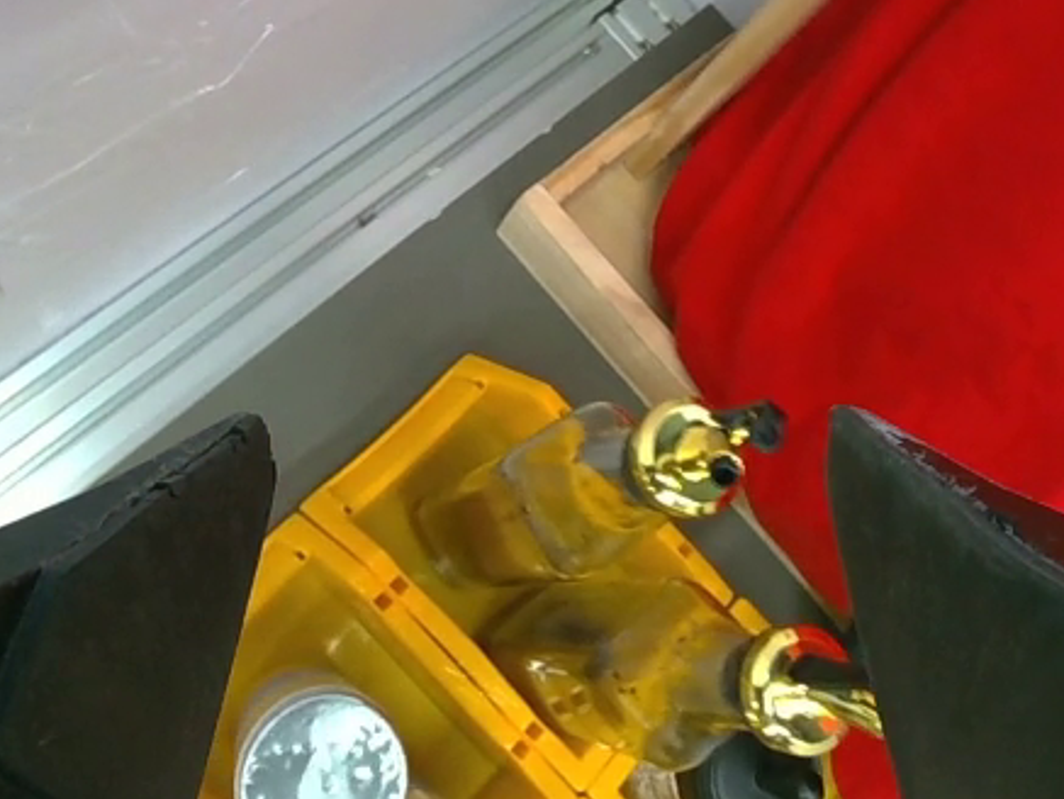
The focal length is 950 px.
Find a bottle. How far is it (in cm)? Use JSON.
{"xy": [551, 512], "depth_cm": 33.3}
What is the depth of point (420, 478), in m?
0.488
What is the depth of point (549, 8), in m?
0.664
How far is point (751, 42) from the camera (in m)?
0.456
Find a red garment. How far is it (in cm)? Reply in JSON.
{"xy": [994, 215], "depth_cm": 34.5}
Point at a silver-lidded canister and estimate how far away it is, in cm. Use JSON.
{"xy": [322, 758], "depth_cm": 32.4}
